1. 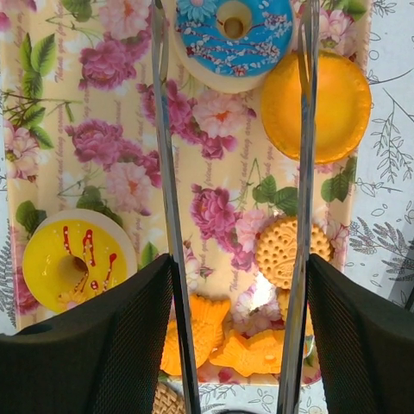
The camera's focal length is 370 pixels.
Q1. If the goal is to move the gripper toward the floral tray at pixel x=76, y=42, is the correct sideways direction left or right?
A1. left

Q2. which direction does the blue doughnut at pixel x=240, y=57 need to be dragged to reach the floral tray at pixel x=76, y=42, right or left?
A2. left

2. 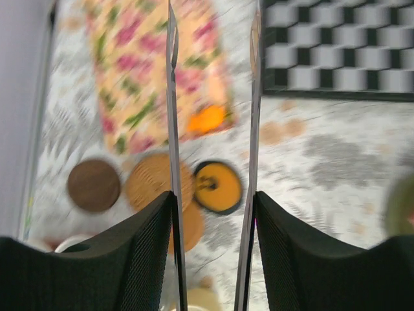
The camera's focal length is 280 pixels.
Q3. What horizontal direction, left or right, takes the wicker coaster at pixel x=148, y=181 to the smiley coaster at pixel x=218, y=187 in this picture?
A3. right

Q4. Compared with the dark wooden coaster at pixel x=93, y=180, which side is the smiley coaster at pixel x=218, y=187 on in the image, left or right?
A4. right

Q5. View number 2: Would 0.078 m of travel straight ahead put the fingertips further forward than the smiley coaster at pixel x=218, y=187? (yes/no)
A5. no

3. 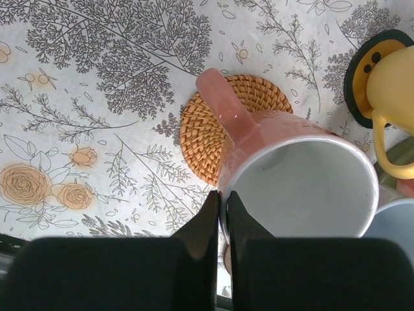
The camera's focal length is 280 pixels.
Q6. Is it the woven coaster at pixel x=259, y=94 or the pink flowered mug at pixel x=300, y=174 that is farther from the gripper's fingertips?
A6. the woven coaster

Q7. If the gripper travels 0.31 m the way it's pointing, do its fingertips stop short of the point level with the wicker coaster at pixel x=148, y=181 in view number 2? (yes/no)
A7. no

